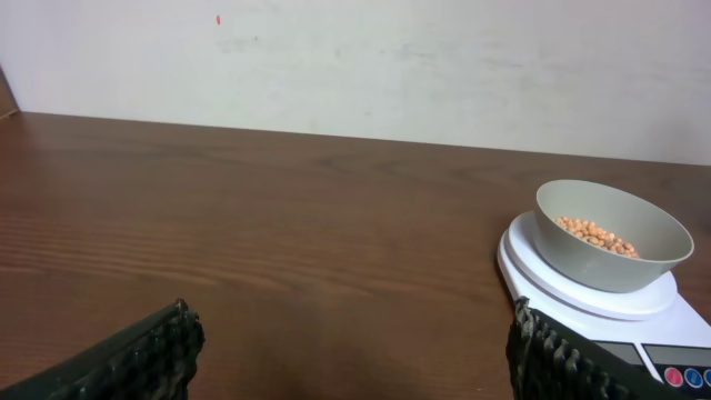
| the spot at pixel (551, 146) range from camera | 61.9 cm |
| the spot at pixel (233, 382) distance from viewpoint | 24.3 cm |
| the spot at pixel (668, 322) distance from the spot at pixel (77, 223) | 55.1 cm |
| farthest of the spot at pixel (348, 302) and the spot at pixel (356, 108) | the spot at pixel (356, 108) |
